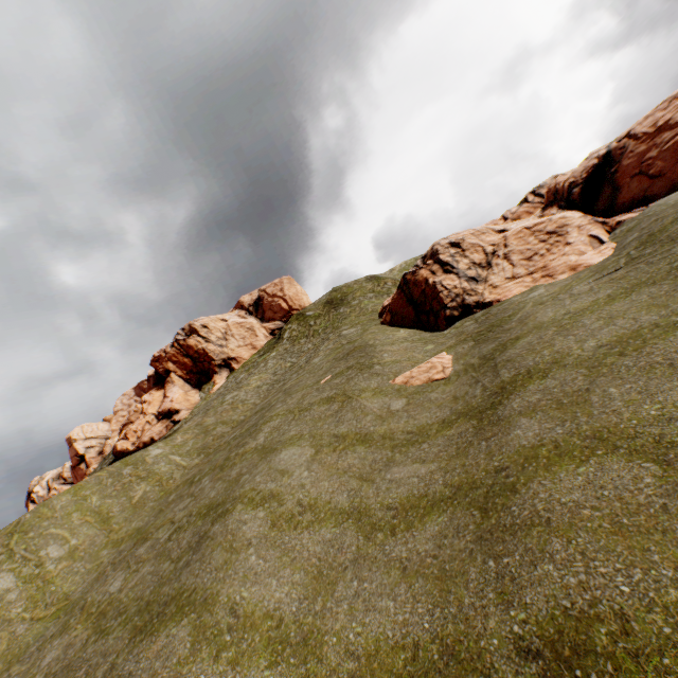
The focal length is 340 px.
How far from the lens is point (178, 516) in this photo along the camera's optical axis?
14.7m

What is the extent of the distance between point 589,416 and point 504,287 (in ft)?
45.8

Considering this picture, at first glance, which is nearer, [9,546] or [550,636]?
[550,636]

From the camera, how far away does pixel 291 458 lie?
1310cm

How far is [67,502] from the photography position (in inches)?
757

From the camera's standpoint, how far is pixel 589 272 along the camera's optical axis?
13984 millimetres

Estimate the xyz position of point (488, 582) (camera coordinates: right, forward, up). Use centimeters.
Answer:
(242, 547, -392)

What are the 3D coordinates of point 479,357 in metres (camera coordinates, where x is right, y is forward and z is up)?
(5.59, 13.51, -0.74)

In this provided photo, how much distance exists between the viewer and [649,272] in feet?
35.2

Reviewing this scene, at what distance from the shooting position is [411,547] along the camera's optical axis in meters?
7.29

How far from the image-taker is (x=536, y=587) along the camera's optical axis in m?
4.88

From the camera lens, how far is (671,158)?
1675 cm

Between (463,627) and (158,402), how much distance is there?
165 feet

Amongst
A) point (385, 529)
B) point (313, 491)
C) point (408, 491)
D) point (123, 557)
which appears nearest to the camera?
point (385, 529)

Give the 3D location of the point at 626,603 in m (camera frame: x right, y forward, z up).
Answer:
(3.46, 4.07, -3.18)

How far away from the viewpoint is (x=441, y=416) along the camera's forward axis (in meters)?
11.5

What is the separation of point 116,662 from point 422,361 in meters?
14.7

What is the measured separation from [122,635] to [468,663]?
9566mm

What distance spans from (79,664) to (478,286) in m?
23.5

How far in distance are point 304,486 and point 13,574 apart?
1485 centimetres

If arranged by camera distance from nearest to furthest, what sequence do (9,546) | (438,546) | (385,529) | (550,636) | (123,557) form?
(550,636) → (438,546) → (385,529) → (123,557) → (9,546)

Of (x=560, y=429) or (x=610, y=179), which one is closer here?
(x=560, y=429)

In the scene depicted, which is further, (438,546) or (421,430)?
(421,430)
